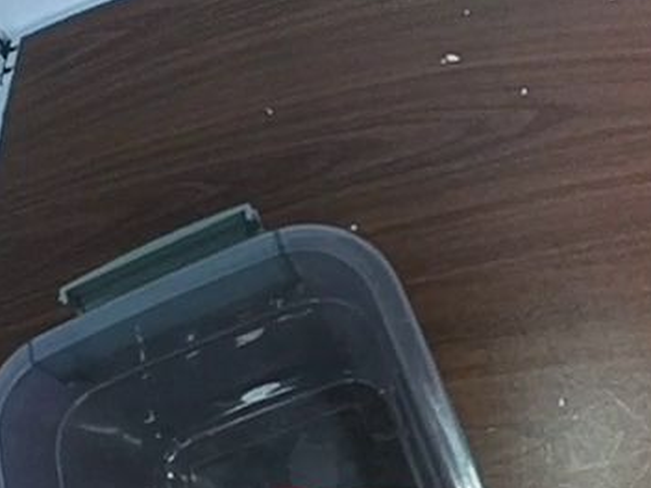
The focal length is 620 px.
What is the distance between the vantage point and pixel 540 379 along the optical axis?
0.301m

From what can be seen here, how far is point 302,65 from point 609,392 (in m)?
0.293

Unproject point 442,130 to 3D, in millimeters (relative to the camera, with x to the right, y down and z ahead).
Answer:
(72, -72, 381)

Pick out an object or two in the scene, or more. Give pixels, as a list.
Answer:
- clear plastic bin (389,322)

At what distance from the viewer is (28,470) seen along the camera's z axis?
21.5 centimetres

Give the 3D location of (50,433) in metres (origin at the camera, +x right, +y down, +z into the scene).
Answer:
(-0.115, 0.075, 0.234)

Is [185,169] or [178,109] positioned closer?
[185,169]

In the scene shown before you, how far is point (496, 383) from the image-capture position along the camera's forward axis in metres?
0.305

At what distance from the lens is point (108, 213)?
0.408 metres

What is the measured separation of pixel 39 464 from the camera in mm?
222

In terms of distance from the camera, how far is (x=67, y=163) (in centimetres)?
43.9

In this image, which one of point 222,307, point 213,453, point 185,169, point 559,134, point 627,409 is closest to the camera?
point 222,307

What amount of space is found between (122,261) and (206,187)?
155 mm

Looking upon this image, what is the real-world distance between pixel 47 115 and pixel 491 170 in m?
0.347

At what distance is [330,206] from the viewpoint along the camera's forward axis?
1.221 feet

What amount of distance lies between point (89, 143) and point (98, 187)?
1.77 inches

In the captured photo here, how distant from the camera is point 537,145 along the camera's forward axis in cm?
36.3

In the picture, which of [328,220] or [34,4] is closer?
[328,220]
